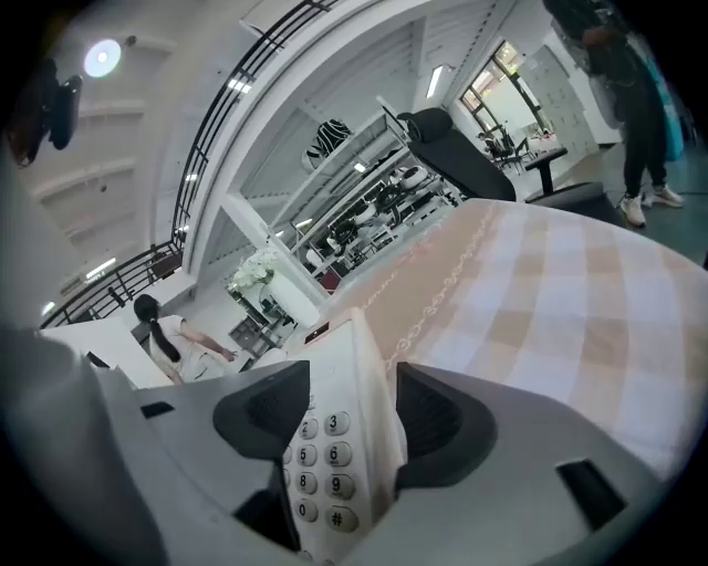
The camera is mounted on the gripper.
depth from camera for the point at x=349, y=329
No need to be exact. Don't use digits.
one hundred forty-one millimetres

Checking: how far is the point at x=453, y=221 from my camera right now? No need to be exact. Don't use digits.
three hundred thirty-one millimetres

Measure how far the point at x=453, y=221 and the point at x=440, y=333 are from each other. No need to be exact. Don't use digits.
two hundred ninety-six millimetres

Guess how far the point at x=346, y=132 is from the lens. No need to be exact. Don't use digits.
one thousand three hundred millimetres

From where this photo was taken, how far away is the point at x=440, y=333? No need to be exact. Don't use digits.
one hundred forty-seven millimetres

